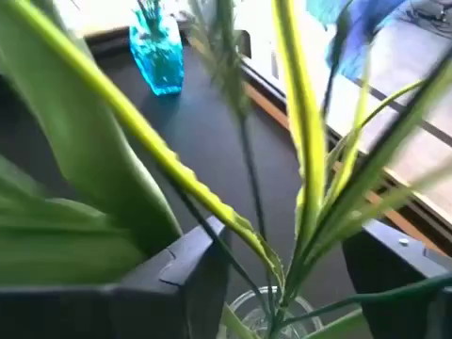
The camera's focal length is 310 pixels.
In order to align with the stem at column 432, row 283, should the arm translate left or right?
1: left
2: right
2
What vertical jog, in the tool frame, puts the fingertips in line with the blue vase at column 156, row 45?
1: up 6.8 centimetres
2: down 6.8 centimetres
1
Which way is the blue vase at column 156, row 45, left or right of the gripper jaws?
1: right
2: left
2
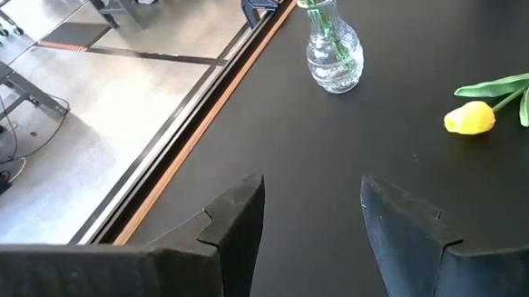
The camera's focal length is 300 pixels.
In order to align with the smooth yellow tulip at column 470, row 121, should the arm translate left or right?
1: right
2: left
1
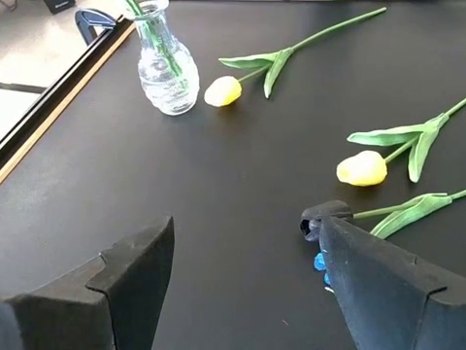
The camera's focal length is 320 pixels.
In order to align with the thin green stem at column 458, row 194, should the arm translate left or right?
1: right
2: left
1
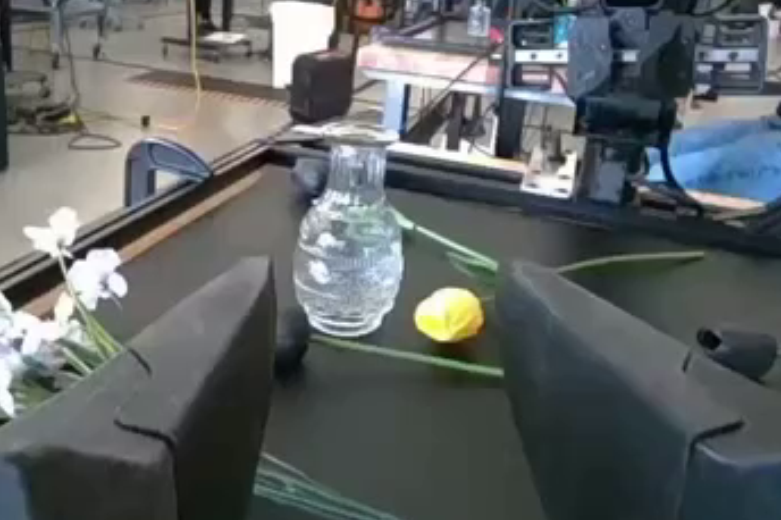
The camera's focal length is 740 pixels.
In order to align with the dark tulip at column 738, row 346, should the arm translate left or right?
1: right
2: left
1
